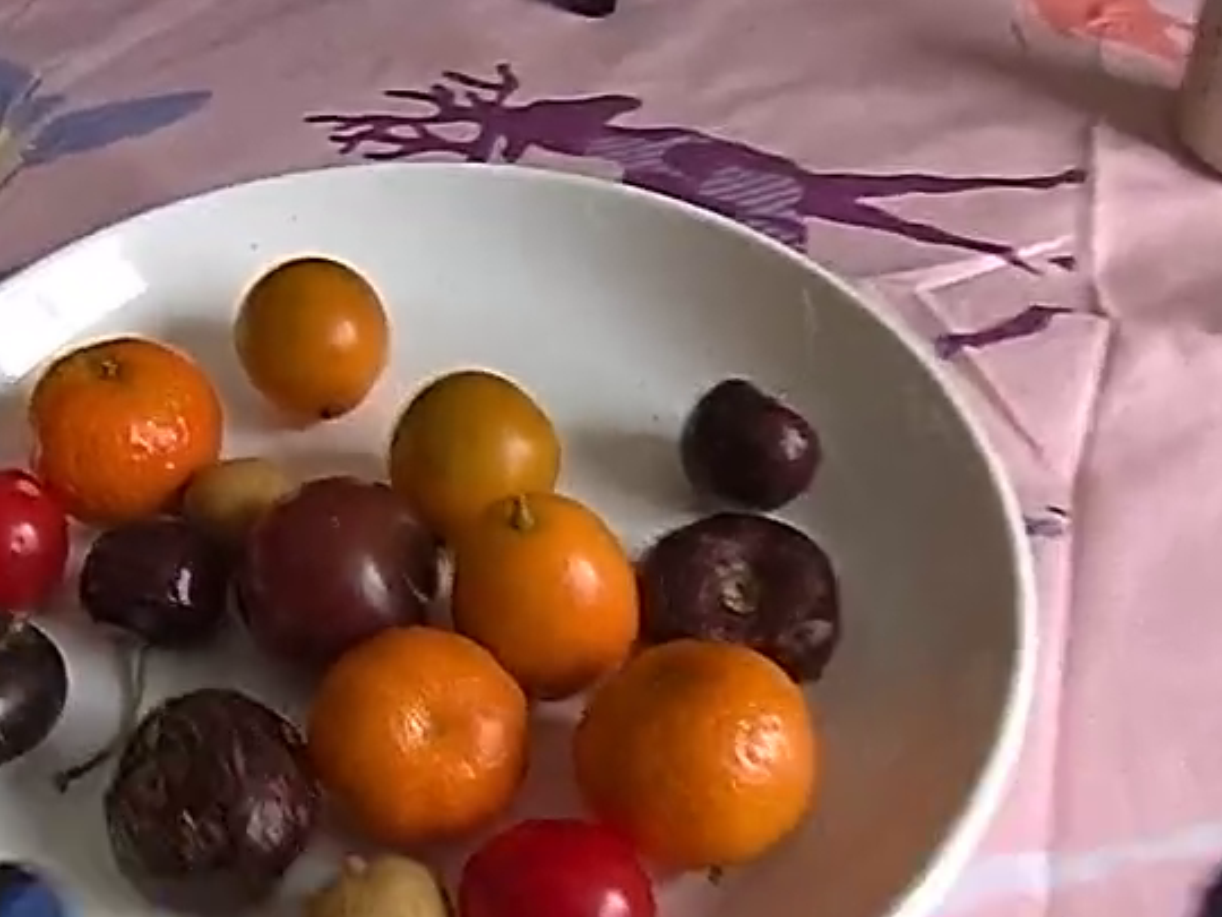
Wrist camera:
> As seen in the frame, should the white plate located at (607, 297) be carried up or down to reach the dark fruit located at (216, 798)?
down
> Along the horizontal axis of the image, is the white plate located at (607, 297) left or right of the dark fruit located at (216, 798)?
right
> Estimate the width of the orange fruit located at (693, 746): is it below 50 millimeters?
yes
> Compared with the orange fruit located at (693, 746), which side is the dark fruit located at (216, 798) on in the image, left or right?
left
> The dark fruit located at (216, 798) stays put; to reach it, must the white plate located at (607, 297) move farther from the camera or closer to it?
closer
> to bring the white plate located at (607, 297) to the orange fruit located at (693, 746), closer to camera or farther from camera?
closer
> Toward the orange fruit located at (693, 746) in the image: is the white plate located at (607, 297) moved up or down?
down
